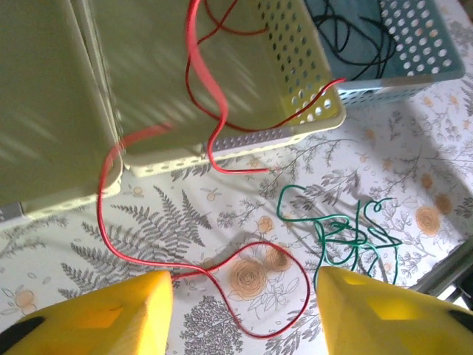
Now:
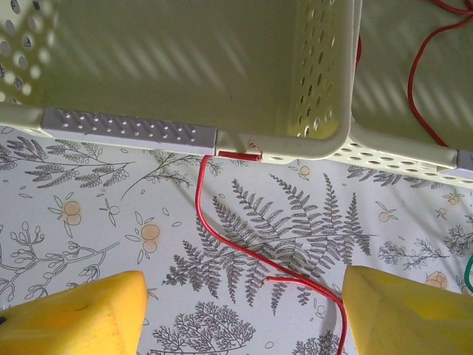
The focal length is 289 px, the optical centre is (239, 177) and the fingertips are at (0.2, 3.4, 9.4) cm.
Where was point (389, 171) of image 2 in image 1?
[200, 164]
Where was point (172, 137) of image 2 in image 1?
out of view
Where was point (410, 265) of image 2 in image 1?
[243, 221]
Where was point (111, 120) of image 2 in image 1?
out of view
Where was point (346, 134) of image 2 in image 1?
[120, 166]
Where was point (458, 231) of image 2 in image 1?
[265, 182]
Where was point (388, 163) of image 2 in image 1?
[188, 162]
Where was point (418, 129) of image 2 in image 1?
[210, 124]
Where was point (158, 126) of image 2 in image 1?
out of view
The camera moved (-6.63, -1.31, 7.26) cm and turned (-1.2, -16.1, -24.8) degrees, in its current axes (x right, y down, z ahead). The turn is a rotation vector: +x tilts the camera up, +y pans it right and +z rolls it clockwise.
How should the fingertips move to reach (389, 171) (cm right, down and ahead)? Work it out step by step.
In image 1: (200, 164)
Lens distortion: small
Corrected for the turn = (200, 164) rotated by (1.2, 16.1, 24.8) degrees = (290, 160)
Shift in x = 290 - 389 = -99 px
Pixels from centre = 290 - 239 = 51 px
Depth = (focal length * move right - pixels from centre * move ahead) / shift = (289 * (-6.63) - 51 * 7.26) / (-99) = (-1916.07 - 370.26) / (-99) = -2286.33 / (-99) = 23.1 cm
Right of the camera = (x - centre x) * depth / focal length = (389 - 239) * 23.1 / 289 = 12.0 cm
Down from the camera = (y - centre y) * depth / focal length = (171 - 177) * 23.1 / 289 = -0.5 cm
From the fingertips = (right, down, depth) - fingertips = (12.0, -0.5, 23.1) - (0.2, 3.4, 9.4) = (11.8, -3.9, 13.7) cm
Between the fingers? no
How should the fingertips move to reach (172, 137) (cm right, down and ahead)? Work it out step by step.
In image 1: out of view, so can't triangulate
Estimated depth: about 13.2 cm
Right of the camera = (x - centre x) * depth / focal length = (172 - 239) * 13.2 / 289 = -3.1 cm
Down from the camera = (y - centre y) * depth / focal length = (137 - 177) * 13.2 / 289 = -1.8 cm
From the fingertips = (right, down, depth) - fingertips = (-3.1, -1.8, 13.2) - (0.2, 3.4, 9.4) = (-3.3, -5.2, 3.8) cm
Between the fingers? no
